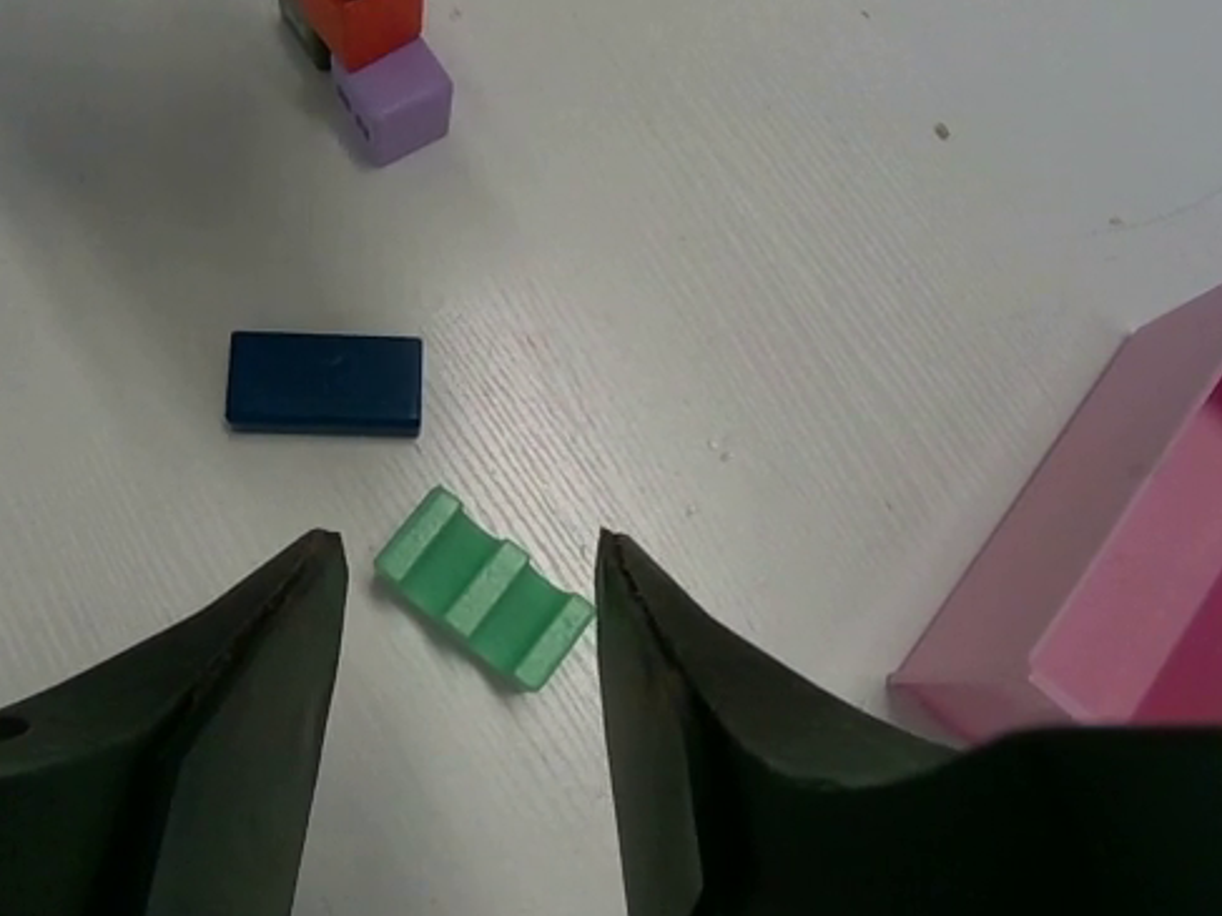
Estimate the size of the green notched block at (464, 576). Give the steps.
Real size ≈ 5.8 cm
Opposite edges: (402, 527), (564, 654)
Apparent size = sqrt((564 - 402)^2 + (654 - 527)^2) = 206 px
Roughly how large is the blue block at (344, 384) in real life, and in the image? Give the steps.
Real size ≈ 5.9 cm
Opposite edges: (230, 380), (420, 388)
Apparent size = sqrt((420 - 230)^2 + (388 - 380)^2) = 190 px
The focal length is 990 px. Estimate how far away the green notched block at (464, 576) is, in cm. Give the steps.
Distance from the camera = focal length * real size / apparent size = 990 * 5.8 / 206 = 27.9 cm
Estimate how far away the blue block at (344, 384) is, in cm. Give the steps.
Distance from the camera = focal length * real size / apparent size = 990 * 5.9 / 190 = 30.7 cm
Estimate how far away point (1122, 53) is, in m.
0.388
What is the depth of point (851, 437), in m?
0.335
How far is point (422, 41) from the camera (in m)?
0.321
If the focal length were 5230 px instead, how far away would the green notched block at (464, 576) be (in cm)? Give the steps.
Distance from the camera = focal length * real size / apparent size = 5230 * 5.8 / 206 = 147.3 cm
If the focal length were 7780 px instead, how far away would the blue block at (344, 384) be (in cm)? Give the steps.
Distance from the camera = focal length * real size / apparent size = 7780 * 5.9 / 190 = 241.6 cm
